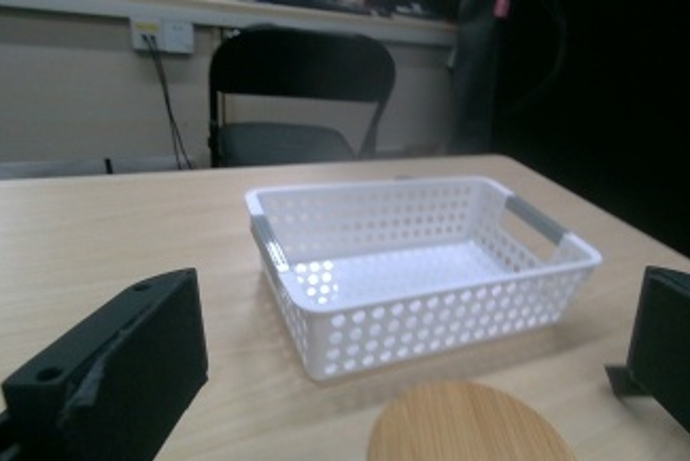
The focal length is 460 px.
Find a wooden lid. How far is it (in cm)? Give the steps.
Location: (476, 451)
Endpoints: (368, 445), (567, 445)
Size in the image = 567 - 368 = 199 px
True size ≈ 6.6 cm
Distance from the camera = focal length × true size / size in the image = 460 × 6.6 / 199 = 15.3 cm
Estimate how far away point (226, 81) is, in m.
1.106
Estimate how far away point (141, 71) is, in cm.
147.3
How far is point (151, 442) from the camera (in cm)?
7.1
